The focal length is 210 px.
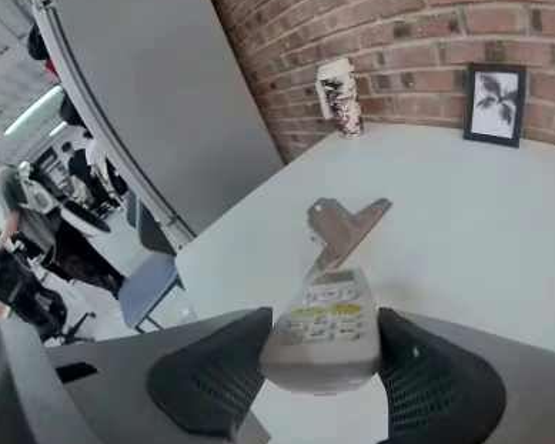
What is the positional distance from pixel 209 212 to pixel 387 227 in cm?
69.0

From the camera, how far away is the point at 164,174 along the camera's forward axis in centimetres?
68.8

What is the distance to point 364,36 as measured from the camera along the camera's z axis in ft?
1.18

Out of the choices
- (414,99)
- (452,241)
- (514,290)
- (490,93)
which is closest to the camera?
(514,290)

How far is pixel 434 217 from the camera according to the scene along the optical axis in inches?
9.18

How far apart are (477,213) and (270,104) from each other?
2.740 feet

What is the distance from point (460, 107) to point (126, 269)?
9.154 ft

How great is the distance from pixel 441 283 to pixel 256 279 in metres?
0.23

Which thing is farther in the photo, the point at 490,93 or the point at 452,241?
the point at 490,93

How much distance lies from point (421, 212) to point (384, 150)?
20.2 cm

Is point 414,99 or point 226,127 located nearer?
point 414,99

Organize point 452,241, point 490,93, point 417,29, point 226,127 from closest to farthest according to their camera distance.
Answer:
point 452,241 → point 490,93 → point 417,29 → point 226,127

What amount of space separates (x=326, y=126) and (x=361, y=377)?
727 mm

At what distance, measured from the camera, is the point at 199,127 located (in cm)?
69.6

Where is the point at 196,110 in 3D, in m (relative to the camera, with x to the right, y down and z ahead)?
(-0.284, -0.363, 0.670)

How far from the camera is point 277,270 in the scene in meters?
0.30

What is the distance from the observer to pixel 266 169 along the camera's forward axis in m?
0.90

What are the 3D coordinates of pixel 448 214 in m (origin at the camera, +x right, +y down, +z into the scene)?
(0.219, -0.006, 0.224)

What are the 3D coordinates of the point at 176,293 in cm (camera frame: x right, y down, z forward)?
(-73.5, 51.0, 151.2)

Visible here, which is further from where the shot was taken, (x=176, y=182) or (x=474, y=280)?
(x=176, y=182)

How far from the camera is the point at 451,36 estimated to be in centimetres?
22.8

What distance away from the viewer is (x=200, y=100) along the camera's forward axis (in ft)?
2.18

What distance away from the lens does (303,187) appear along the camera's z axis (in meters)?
0.42
